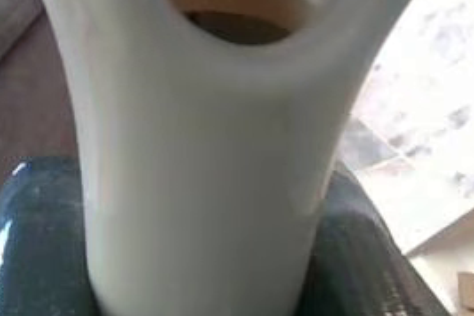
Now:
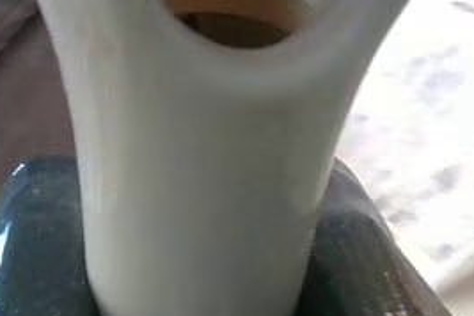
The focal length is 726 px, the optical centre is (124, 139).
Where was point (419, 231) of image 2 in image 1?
[435, 163]
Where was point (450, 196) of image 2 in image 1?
[462, 131]
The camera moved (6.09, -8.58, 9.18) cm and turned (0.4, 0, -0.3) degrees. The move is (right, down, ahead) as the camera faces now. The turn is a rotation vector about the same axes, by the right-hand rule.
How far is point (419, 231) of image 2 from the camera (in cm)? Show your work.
Same point in image 1: (435, 163)
Lens distortion: small
With the camera's turn undone = (435, 163) rotated by (-0.4, 0, 0.3) degrees = (435, 170)
Parallax in y = 170 - 231 = -61 px
Pixels from centre = 170 - 139 = 31 px
Depth = (focal length * move down - pixels from centre * move ahead) / parallax = (726 * (-8.58) - 31 * 9.18) / (-61) = (-6229.08 - 284.58) / (-61) = -6513.66 / (-61) = 106.8 cm
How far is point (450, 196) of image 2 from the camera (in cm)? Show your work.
Same point in image 1: (462, 131)
Lens distortion: small
With the camera's turn undone = (462, 131) rotated by (-0.4, 0, 0.3) degrees = (462, 138)
Parallax in y = 138 - 196 = -58 px
Pixels from centre = 138 - 139 = -1 px
Depth = (focal length * move down - pixels from centre * move ahead) / parallax = (726 * (-8.58) - (-1) * 9.18) / (-58) = (-6229.08 - (-9.18)) / (-58) = -6219.9 / (-58) = 107.2 cm
